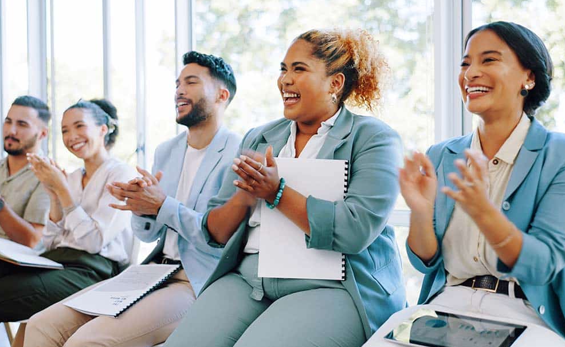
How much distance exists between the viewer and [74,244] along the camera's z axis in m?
2.73

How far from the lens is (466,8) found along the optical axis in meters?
2.51

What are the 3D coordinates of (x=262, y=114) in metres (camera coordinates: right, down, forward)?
(-0.11, -0.33, 3.36)

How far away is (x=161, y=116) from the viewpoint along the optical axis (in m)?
3.82

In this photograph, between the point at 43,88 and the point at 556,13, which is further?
the point at 43,88

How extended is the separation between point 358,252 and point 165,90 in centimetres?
239

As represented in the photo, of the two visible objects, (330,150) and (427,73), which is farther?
(427,73)

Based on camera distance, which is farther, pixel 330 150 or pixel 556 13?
pixel 556 13

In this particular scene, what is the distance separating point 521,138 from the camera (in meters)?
1.66

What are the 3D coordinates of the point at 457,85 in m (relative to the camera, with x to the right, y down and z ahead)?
(0.74, -0.37, 2.53)

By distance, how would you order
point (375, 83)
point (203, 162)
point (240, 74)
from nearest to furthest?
point (375, 83) < point (203, 162) < point (240, 74)

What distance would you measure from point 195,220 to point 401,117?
3.51 ft

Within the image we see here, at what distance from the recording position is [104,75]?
401 centimetres

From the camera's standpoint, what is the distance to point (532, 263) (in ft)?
4.56

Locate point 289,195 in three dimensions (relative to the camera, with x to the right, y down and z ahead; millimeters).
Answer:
(19, 64, 1731)

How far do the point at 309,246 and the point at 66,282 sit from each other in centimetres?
137

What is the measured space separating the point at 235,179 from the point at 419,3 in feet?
4.01

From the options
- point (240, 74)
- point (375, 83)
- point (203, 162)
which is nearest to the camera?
point (375, 83)

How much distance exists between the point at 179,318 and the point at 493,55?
4.58 ft

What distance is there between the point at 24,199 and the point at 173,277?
132 centimetres

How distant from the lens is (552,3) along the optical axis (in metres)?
2.31

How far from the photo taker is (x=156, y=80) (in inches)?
150

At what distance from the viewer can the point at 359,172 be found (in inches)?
71.3
